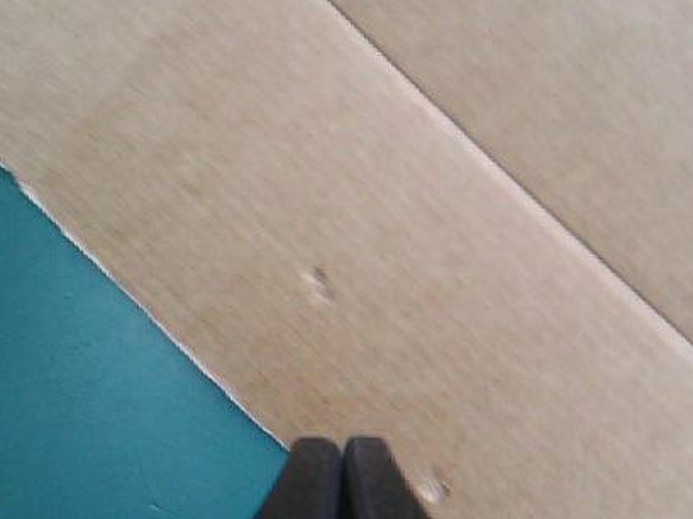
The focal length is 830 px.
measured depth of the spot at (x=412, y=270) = 0.230 meters
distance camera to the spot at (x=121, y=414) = 0.238 meters
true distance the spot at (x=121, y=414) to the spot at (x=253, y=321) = 0.048 meters
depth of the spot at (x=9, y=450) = 0.237 meters
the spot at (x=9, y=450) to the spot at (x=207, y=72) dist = 0.121 meters
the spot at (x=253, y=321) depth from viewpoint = 0.231 meters
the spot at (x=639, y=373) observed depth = 0.233 meters
